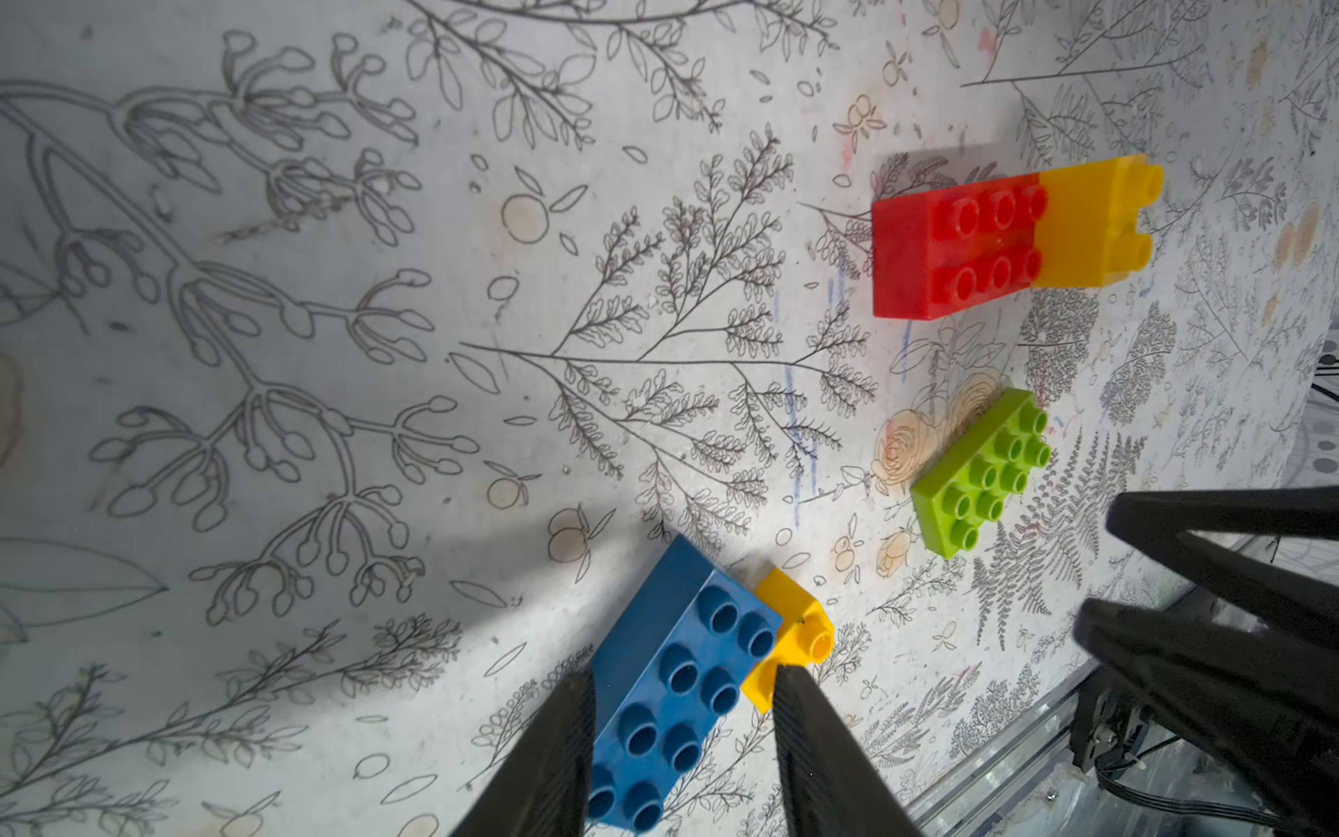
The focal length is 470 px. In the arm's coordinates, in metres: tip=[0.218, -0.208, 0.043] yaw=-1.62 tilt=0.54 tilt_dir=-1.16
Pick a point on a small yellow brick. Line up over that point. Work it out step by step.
Small yellow brick: at (793, 635)
Where the gripper would land: (632, 618)
Error right in the image ≈ 0.045 m
Error up in the image ≈ -0.015 m
Image right, in the arm's axes = (cos(yaw), sin(yaw)) = (cos(-1.62), sin(-1.62)) = (-0.049, -0.999)
Image up, in the arm's axes = (-sin(yaw), cos(yaw)) = (0.999, -0.049)
Move = error right × image right + error up × image up = 0.045 × (-0.049, -0.999) + (-0.015) × (0.999, -0.049) = (-0.017, -0.044) m
New position = tip + move = (0.218, -0.208) + (-0.017, -0.044) = (0.201, -0.252) m
Distance to move = √((-0.017)² + (-0.044)²) = 0.047 m
Lined up already (within 0.02 m)? 0.047 ≥ 0.02, so no
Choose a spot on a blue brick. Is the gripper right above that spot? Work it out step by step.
Blue brick: at (681, 712)
Where the gripper would land: (632, 618)
Error right in the image ≈ 0.009 m
Error up in the image ≈ -0.023 m
Image right, in the arm's axes = (cos(yaw), sin(yaw)) = (cos(-1.62), sin(-1.62)) = (-0.049, -0.999)
Image up, in the arm's axes = (-sin(yaw), cos(yaw)) = (0.999, -0.049)
Move = error right × image right + error up × image up = 0.009 × (-0.049, -0.999) + (-0.023) × (0.999, -0.049) = (-0.023, -0.008) m
New position = tip + move = (0.218, -0.208) + (-0.023, -0.008) = (0.195, -0.216) m
Distance to move = √((-0.023)² + (-0.008)²) = 0.024 m
Lined up (within 0.02 m)? 0.024 ≥ 0.02, so no
